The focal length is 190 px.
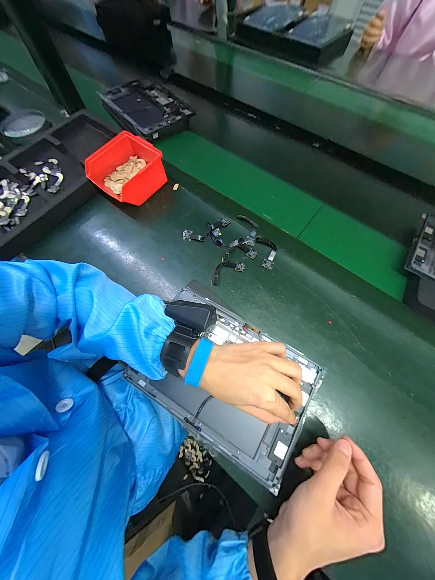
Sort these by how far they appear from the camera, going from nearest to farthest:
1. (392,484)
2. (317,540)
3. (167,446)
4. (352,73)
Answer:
(317,540) → (392,484) → (167,446) → (352,73)

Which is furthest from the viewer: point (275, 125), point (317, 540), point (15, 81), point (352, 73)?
point (352, 73)

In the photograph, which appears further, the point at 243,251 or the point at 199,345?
the point at 243,251

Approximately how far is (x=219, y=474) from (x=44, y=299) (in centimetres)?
86.9

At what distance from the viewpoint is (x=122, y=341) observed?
22.6 centimetres

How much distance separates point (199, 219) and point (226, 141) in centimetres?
40.3

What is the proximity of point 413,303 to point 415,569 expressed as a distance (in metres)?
0.352

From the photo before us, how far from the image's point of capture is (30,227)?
1.266 feet

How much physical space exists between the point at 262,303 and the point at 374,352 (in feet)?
0.644

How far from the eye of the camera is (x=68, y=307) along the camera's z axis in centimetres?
25.2

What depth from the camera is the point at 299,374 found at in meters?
0.232

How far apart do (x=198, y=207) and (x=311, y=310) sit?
320 mm

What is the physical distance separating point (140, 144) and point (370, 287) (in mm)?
556

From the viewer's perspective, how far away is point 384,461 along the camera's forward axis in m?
0.263

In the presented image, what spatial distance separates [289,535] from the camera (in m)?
0.204

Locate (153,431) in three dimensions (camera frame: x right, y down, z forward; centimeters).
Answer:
(-12.5, 27.4, 36.0)

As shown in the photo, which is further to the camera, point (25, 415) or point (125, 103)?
point (125, 103)

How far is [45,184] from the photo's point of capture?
432 mm

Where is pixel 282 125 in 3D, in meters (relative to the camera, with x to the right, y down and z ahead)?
(0.178, -0.450, 0.507)

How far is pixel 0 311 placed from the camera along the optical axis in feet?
0.653

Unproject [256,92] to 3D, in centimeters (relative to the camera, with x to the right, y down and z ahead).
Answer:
(15.3, -77.5, 72.7)

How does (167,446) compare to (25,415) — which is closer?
(25,415)

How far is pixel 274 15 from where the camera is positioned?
64.3cm
